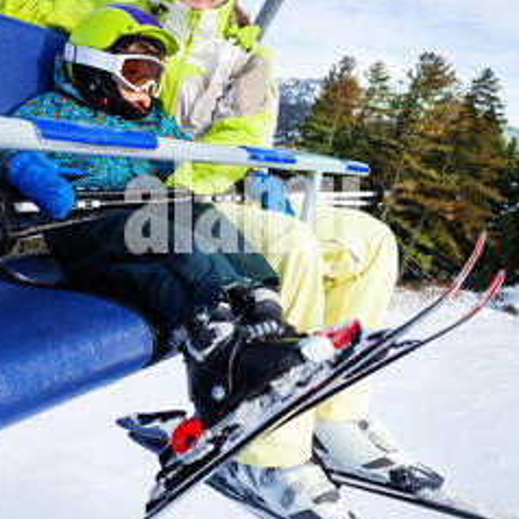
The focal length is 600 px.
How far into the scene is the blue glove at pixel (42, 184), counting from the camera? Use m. 1.010 metres.
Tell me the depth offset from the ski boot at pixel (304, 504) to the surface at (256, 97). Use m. 0.407 metres.
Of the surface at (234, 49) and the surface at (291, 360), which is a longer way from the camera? The surface at (234, 49).
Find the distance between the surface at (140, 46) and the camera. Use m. 1.231 metres.
